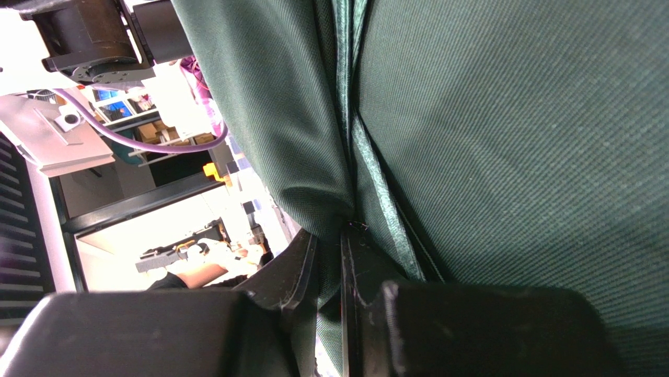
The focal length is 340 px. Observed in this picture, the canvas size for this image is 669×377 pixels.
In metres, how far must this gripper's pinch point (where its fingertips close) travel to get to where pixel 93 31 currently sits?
0.332

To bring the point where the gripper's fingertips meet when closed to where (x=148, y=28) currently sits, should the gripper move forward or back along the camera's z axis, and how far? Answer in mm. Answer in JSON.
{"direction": "forward", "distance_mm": 206}

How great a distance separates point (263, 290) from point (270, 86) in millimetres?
69

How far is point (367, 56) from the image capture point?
97 millimetres

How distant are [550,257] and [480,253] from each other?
0.018 m

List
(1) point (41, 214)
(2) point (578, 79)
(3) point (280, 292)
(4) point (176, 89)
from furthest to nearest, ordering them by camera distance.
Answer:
(1) point (41, 214) → (4) point (176, 89) → (3) point (280, 292) → (2) point (578, 79)

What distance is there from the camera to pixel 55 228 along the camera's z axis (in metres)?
3.728

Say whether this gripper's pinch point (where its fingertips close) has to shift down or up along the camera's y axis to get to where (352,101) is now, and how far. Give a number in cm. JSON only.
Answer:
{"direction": "up", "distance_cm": 4.6}

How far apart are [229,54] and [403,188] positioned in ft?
0.231

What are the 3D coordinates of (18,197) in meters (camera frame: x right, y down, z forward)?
(-3.311, 0.108, 3.536)

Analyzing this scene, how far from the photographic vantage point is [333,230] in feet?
0.402

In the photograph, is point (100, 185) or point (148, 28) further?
point (100, 185)

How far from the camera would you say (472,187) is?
0.246 feet

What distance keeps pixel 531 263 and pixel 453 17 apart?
50 mm

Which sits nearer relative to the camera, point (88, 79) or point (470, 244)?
point (470, 244)

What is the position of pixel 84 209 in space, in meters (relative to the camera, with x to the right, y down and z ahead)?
(-3.260, 0.288, 4.433)

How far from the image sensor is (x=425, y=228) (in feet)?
0.313

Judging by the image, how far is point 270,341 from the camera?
2.14 inches

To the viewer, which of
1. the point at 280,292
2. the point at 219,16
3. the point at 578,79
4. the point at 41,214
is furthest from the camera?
the point at 41,214

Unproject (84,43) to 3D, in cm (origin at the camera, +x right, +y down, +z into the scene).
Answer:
(-23.7, -13.8, 32.1)

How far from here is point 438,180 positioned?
8.5cm

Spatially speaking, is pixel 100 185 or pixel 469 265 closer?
pixel 469 265

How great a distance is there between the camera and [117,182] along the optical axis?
4.771m

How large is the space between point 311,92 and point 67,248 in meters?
4.732

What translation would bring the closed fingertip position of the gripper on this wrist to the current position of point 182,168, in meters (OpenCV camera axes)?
(-2.220, -0.297, 4.904)

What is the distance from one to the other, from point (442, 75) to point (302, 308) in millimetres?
60

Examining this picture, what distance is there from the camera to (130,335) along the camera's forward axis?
0.031 meters
